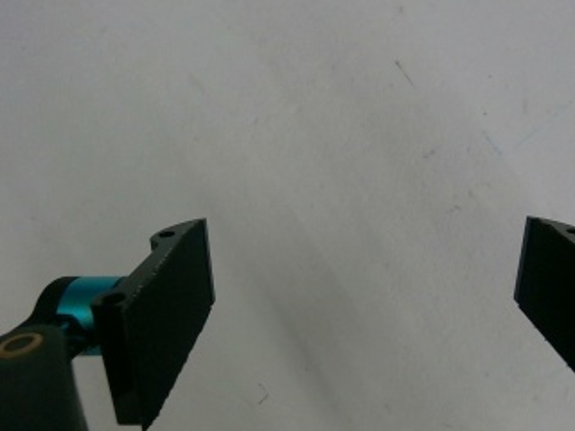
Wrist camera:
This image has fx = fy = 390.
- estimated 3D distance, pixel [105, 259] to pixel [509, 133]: 18.9 cm
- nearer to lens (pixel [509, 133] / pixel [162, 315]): pixel [162, 315]
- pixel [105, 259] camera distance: 17.2 cm
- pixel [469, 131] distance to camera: 17.4 cm
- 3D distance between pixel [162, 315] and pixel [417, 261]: 12.2 cm
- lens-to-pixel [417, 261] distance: 16.9 cm
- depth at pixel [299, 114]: 17.6 cm
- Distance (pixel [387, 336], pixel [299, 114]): 10.6 cm
